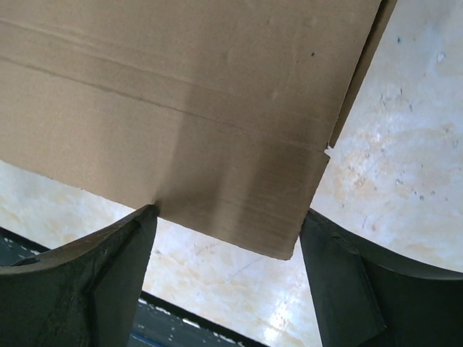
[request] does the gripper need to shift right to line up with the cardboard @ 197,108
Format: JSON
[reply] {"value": false}
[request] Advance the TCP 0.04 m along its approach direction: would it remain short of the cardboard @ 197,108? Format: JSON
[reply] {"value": false}
